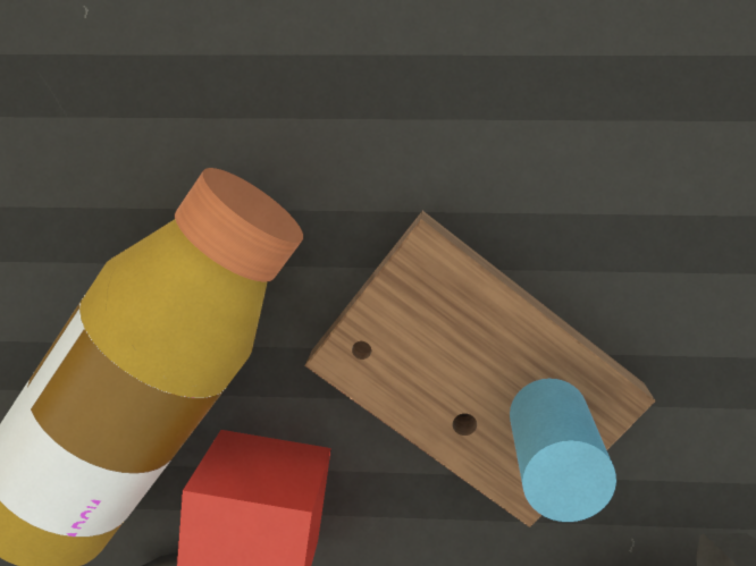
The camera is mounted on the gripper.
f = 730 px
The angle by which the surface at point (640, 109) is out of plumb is 90 degrees.
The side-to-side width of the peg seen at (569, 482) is 2.2 centimetres.
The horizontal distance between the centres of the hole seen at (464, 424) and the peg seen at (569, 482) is 2.4 centimetres.
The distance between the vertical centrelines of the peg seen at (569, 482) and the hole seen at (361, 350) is 5.7 centimetres.
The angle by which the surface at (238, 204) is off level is 90 degrees.
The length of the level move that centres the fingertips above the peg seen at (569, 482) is 5.3 centimetres.
